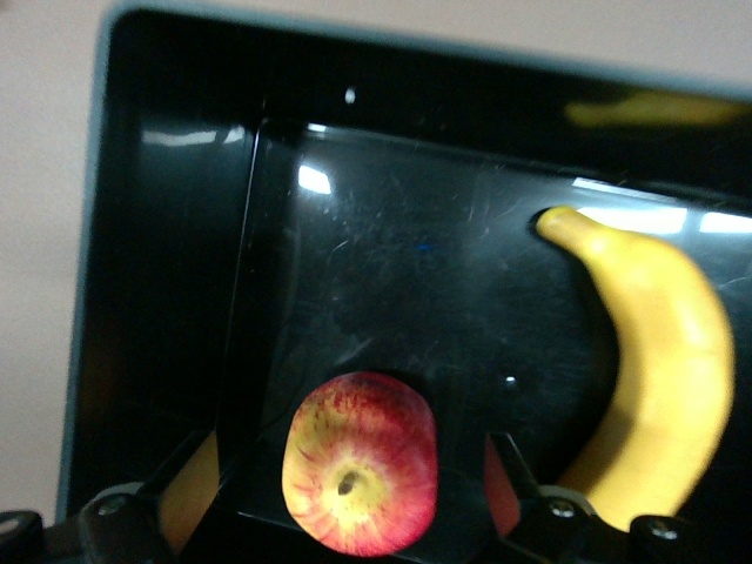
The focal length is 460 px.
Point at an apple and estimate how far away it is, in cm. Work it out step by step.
Location: (361, 461)
Opposite edges: (283, 464), (437, 464)
Span in pixels = 437 - 283 = 154 px
True span ~ 6.1 cm
Distance = focal length * true span / span in pixels = 460 * 6.1 / 154 = 18.2 cm
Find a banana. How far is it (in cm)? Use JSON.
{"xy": [646, 457], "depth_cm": 18.1}
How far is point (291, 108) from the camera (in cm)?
20.9
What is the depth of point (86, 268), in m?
0.14
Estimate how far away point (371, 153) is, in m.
0.22
